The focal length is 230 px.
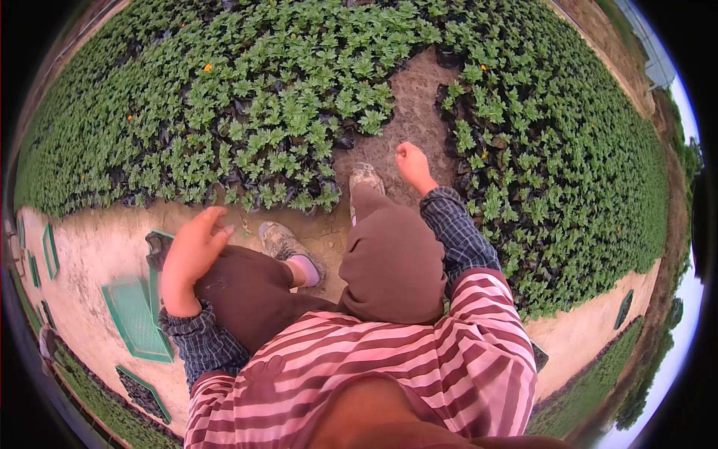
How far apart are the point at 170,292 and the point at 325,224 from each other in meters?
0.515

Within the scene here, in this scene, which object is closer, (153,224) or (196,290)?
(196,290)

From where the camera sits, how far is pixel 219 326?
298 mm

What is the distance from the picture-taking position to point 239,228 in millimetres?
680

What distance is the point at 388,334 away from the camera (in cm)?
27.4

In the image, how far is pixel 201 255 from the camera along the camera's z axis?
0.264 metres

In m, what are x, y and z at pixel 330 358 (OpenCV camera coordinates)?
(-0.031, 0.154, 0.234)

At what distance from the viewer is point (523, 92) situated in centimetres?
68.3

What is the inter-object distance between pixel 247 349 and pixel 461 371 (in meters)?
0.347

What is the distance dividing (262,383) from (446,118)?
81.8 centimetres

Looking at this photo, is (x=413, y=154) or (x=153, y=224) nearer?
(x=413, y=154)

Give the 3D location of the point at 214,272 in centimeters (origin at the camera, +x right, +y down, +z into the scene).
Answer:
(-22.4, 7.5, 30.7)

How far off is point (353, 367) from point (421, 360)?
0.251ft

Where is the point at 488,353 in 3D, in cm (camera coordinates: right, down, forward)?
(12.9, 12.6, 17.4)

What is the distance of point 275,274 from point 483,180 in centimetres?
67.6

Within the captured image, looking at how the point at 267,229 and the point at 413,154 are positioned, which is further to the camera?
the point at 267,229

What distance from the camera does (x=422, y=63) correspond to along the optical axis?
0.682 meters

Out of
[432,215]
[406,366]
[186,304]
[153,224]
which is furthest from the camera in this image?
[153,224]

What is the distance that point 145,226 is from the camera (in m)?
0.638

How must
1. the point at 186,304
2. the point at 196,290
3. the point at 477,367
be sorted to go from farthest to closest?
the point at 196,290 > the point at 186,304 > the point at 477,367

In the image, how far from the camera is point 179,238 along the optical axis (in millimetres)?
251

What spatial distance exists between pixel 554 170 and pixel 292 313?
41.45 inches

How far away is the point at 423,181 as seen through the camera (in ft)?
1.597
